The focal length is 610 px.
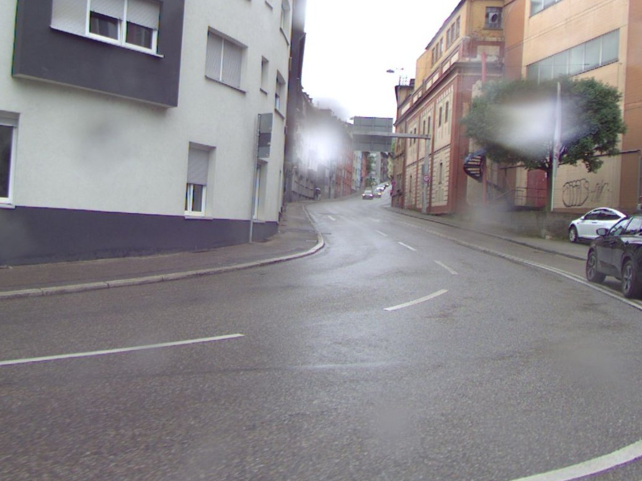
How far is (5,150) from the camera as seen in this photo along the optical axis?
1288 cm

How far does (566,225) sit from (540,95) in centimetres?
645

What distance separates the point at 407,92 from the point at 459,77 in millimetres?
21529

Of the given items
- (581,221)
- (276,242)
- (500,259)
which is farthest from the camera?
(581,221)

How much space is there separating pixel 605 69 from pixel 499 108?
30.8ft

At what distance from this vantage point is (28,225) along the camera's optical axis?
12856 mm

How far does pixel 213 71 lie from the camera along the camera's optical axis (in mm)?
17562

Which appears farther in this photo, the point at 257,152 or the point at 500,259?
the point at 257,152

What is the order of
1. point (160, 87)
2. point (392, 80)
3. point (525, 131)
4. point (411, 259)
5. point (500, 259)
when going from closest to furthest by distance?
point (160, 87) < point (411, 259) < point (500, 259) < point (525, 131) < point (392, 80)

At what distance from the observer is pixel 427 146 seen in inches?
2233

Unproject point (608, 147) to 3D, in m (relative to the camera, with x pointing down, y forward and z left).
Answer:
(-4.50, 32.78, -14.01)

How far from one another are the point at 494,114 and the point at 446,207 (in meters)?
16.5

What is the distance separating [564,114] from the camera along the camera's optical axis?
3176 centimetres

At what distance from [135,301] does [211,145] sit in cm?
502

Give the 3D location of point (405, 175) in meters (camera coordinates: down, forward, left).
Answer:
(-6.83, 67.73, -8.83)

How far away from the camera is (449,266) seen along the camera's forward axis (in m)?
15.0

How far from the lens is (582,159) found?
33120mm

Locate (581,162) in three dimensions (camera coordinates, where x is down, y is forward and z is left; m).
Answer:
(-4.60, 39.54, -15.35)

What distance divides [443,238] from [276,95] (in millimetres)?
8135

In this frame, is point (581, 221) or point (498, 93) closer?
point (581, 221)

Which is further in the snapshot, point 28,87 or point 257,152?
point 257,152

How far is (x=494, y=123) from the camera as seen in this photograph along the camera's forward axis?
108ft

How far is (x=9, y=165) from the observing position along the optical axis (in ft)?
41.8
